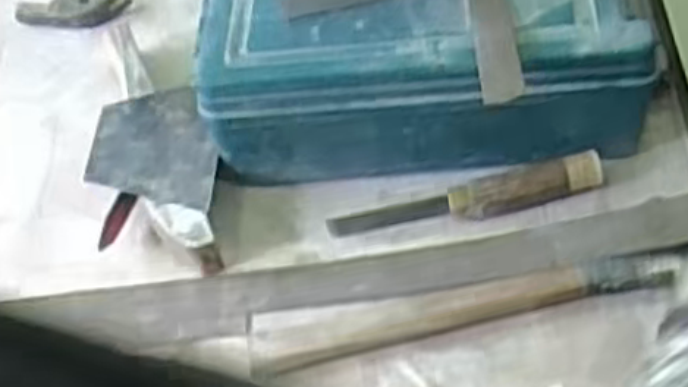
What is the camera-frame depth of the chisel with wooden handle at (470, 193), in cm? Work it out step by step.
Edges: (332, 235), (601, 162)
Physical size parallel to the image plane ≈ 20.9 cm
Apparent size = √((601 − 332)² + (235 − 162)²) = 279 px
Focal length ≈ 1010 px
Depth = focal length × physical size ÷ apparent size = 1010 × 20.9 ÷ 279 = 75.7 cm
